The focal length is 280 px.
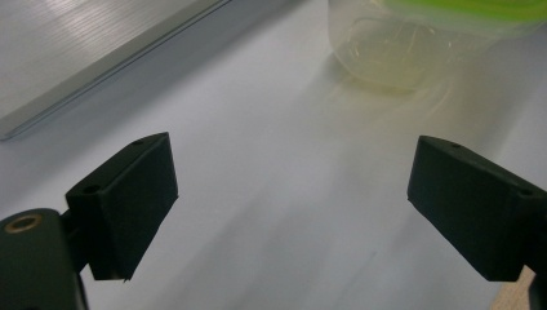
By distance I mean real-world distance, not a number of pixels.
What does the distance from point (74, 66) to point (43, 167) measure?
66mm

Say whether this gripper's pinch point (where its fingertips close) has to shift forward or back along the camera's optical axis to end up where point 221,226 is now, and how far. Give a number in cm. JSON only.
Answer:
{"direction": "forward", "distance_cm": 2.4}

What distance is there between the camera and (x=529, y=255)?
0.215 ft

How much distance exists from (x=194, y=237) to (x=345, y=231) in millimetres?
72

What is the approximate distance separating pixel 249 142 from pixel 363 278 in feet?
0.291

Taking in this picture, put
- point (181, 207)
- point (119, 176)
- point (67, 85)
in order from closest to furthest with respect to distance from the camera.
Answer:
point (119, 176)
point (181, 207)
point (67, 85)

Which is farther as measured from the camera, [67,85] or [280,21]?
[280,21]

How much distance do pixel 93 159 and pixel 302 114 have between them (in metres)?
0.123

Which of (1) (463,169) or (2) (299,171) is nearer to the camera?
(1) (463,169)

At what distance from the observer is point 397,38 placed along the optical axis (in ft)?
0.636

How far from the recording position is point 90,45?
0.607 feet

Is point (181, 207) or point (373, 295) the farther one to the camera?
point (181, 207)

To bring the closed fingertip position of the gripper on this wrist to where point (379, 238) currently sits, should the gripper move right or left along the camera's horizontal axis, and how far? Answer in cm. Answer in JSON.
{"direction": "right", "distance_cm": 3.9}

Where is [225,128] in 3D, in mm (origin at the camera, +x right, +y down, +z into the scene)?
(-29, -16, 165)

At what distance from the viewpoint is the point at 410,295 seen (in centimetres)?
11.7

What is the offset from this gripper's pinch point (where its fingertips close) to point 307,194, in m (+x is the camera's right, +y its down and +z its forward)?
(0.007, 0.018, 0.031)

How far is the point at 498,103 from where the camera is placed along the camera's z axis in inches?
6.52

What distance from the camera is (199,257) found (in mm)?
129

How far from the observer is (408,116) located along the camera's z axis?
164 millimetres

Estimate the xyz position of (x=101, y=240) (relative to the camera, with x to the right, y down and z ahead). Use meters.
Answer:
(-0.042, 0.021, 0.068)

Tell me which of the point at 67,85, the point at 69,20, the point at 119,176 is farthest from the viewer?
the point at 69,20

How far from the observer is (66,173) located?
0.155m

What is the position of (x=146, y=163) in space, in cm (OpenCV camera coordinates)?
(-3.7, 0.2, 8.2)

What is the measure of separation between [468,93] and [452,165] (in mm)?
119

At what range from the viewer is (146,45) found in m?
0.195

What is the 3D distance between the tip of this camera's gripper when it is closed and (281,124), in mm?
57
